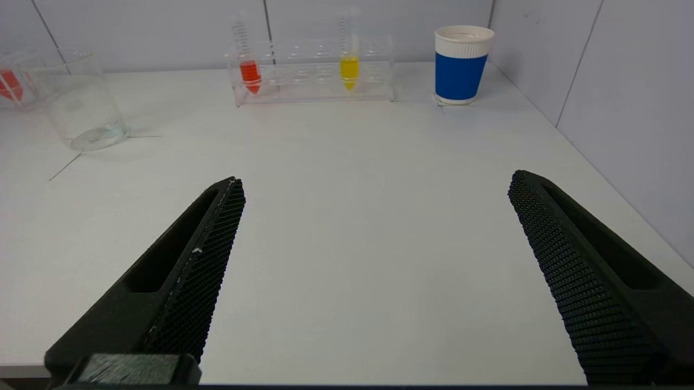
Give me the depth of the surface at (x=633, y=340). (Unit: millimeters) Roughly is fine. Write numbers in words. sixty-nine millimetres
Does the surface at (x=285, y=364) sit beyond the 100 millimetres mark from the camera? yep
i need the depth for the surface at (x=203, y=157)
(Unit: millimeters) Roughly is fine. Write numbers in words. four hundred twelve millimetres
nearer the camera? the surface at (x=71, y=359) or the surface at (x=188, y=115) the surface at (x=71, y=359)
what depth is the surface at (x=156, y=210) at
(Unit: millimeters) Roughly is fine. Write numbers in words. three hundred thirty-nine millimetres
